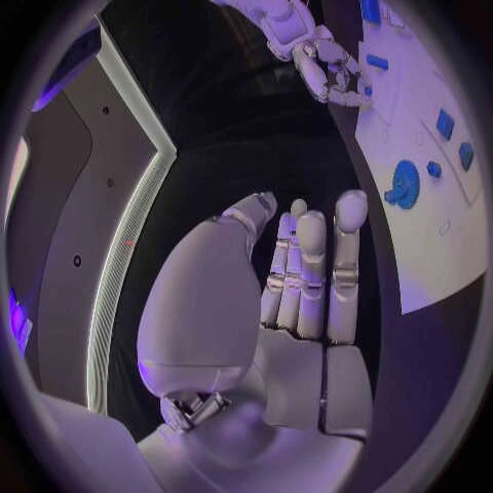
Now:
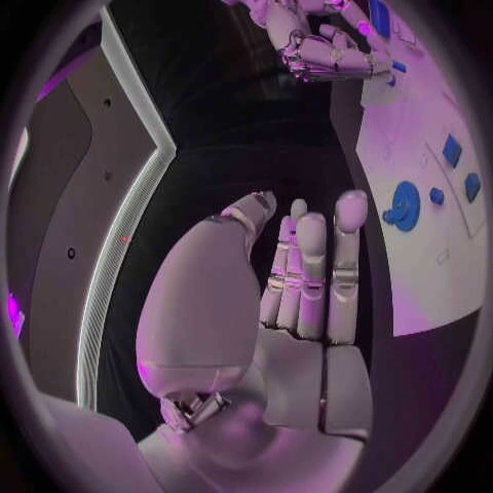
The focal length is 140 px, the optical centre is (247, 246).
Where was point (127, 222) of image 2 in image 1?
[131, 226]
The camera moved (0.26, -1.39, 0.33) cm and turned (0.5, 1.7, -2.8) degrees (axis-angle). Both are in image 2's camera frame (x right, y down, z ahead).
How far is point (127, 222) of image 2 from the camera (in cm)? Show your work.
In image 1: (131, 226)
Lens distortion: too large to triangulate
Estimated depth ≈ 108.9 cm
